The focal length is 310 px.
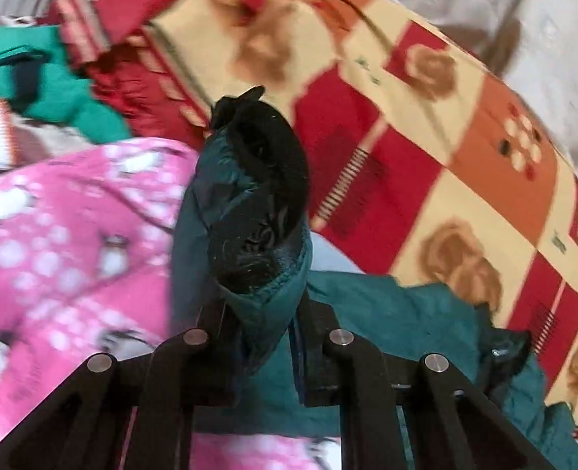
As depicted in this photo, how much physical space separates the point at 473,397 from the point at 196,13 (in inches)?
13.20

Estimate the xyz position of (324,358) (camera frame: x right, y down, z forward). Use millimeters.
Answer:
(9, 32, 77)

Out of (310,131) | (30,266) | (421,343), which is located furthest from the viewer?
(310,131)

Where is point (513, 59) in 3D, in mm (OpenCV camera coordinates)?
(534, -384, 498)

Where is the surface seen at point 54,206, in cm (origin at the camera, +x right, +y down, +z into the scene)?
(-16.5, -1.7, 17.5)

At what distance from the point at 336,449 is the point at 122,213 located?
280 millimetres

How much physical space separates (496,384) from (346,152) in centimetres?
43.5

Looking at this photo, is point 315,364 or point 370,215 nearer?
point 315,364

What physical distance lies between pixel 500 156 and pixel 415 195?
0.19 metres

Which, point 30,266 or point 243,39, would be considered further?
point 243,39

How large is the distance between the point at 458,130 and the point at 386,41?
0.19 metres

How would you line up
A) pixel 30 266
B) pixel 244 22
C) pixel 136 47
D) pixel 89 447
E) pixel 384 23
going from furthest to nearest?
pixel 384 23 → pixel 244 22 → pixel 136 47 → pixel 30 266 → pixel 89 447

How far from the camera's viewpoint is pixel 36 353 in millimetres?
146

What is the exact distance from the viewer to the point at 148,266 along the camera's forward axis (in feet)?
0.91

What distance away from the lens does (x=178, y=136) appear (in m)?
0.28

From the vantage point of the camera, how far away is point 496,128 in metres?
0.44

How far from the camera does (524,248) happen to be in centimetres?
44.4

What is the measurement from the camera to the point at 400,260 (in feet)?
1.42

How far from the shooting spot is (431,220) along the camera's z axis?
1.447ft

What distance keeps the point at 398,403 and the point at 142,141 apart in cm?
26.9

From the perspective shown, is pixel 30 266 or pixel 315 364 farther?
pixel 30 266

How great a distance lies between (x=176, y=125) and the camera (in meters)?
0.28

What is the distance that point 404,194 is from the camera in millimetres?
440
